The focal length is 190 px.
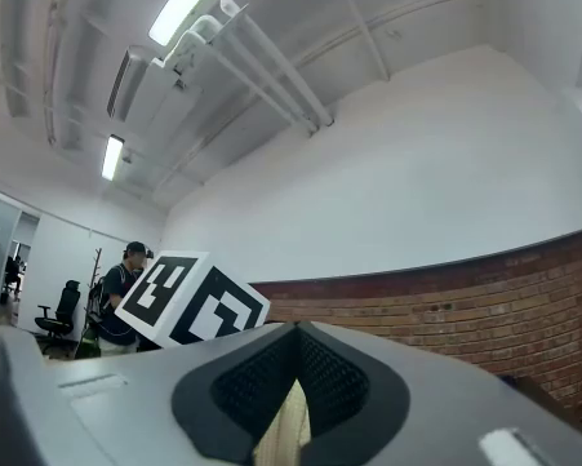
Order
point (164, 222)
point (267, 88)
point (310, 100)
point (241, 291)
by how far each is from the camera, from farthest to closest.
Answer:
point (164, 222)
point (267, 88)
point (310, 100)
point (241, 291)

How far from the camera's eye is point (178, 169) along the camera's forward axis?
2845 mm

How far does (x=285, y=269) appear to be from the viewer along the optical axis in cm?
149.8

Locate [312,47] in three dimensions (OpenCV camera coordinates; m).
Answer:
(0.176, -1.646, 1.318)

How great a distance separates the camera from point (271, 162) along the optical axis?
2061 millimetres

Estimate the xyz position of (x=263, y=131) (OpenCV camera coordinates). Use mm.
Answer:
(-331, -1212, 2152)

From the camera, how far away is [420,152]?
1058mm

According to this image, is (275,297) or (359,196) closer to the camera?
(359,196)

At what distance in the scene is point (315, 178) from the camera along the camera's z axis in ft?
5.174

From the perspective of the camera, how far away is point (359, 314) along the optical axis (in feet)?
3.821

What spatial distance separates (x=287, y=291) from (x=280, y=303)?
12.8cm

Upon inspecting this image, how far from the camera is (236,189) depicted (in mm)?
2365

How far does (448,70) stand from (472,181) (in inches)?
42.89

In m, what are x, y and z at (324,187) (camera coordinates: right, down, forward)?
(0.262, -0.355, 1.489)

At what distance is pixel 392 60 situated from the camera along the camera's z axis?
1.242 meters

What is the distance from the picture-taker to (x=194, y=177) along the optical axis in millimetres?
3025

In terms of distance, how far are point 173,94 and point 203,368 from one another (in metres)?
2.038

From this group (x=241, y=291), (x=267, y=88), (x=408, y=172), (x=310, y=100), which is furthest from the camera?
(x=267, y=88)

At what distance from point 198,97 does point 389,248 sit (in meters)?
1.973

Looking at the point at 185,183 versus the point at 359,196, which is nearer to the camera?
the point at 359,196

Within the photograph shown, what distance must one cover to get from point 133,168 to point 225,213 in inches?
88.02

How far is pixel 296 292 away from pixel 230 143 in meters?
2.010

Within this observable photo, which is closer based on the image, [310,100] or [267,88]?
[310,100]
